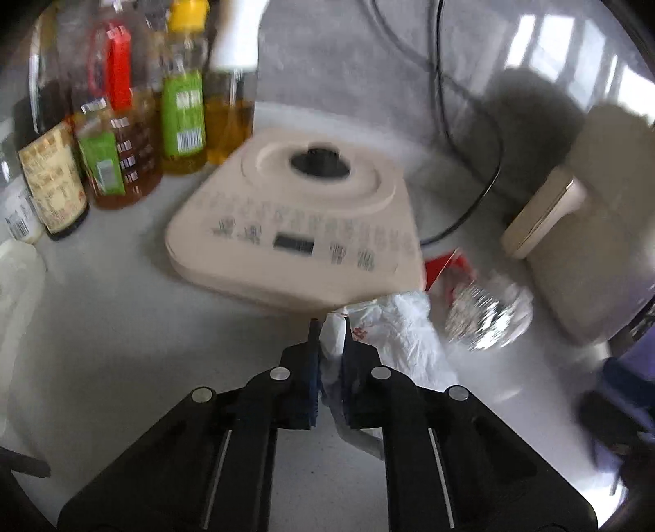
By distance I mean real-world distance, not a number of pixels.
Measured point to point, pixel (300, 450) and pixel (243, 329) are 7 cm apart.
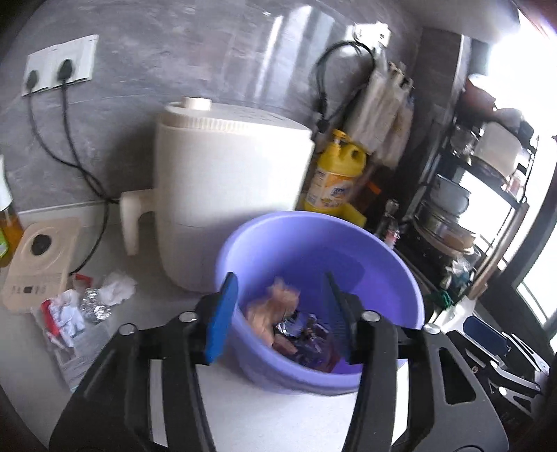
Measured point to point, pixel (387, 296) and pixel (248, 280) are 16 cm apart.
